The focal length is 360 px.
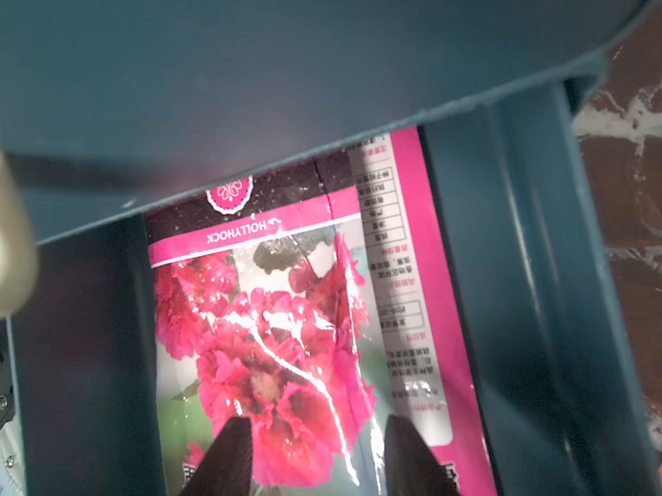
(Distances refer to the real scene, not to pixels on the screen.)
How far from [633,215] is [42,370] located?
0.265m

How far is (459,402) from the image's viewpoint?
0.428 ft

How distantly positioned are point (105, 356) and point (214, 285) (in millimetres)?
57

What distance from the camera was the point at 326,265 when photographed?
0.448ft

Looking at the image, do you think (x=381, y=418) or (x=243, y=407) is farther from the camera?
(x=243, y=407)

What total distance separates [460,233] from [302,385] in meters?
0.080

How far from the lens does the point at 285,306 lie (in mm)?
143

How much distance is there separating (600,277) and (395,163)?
3.05 inches

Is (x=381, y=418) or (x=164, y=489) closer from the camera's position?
(x=381, y=418)

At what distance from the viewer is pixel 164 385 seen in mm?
167

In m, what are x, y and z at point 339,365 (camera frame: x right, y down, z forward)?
(0.003, 0.040, 0.136)

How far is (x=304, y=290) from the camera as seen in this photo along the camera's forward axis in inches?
5.52

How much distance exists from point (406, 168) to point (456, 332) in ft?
0.188

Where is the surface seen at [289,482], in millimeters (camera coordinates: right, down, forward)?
(-17, 85, 144)

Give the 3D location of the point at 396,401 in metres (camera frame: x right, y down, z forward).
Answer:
(0.023, 0.051, 0.133)

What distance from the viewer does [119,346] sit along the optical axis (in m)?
0.164

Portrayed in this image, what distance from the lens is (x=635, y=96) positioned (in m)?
0.180

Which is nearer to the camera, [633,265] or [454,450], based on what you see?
[454,450]

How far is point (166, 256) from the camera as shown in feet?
0.539

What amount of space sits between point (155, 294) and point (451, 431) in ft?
0.451

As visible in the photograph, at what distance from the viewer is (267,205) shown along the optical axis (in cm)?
14.5
